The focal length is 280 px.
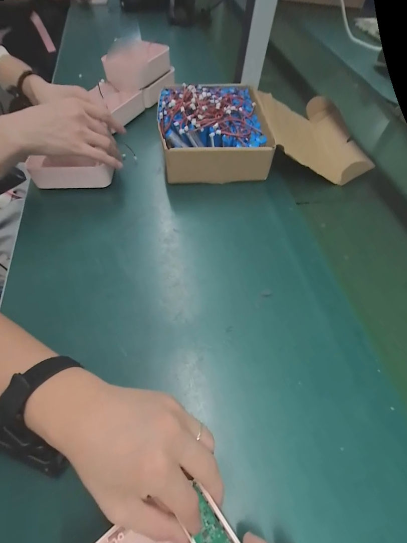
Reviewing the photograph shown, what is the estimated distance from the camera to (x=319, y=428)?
288mm

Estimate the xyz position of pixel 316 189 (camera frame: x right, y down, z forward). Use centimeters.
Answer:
(20.7, -15.0, 51.8)

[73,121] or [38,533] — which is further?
[73,121]

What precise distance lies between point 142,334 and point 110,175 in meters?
0.284

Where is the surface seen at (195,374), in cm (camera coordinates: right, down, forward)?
(-0.9, 11.6, 32.0)

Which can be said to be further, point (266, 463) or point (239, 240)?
point (239, 240)

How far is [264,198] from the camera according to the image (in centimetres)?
47.7

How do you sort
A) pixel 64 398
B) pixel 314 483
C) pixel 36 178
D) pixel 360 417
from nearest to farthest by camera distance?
pixel 64 398 → pixel 314 483 → pixel 360 417 → pixel 36 178

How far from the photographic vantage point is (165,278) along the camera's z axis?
0.382m

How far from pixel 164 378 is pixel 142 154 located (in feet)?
1.348

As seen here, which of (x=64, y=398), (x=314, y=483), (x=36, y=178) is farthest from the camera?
(x=36, y=178)

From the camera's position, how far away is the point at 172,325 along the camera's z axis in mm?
349

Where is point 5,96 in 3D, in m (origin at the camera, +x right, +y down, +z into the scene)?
(-0.379, -0.336, 0.541)

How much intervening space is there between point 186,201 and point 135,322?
9.15 inches

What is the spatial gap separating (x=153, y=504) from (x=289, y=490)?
132 millimetres

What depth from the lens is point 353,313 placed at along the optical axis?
0.369 metres

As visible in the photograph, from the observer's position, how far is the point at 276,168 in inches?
19.10

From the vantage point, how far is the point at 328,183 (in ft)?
1.718

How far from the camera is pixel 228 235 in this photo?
42.8 cm

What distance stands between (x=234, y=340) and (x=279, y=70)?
0.784 metres

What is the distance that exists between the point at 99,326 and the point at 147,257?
0.381 feet

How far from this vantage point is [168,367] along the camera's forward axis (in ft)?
1.060

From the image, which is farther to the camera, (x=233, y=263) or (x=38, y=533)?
(x=233, y=263)
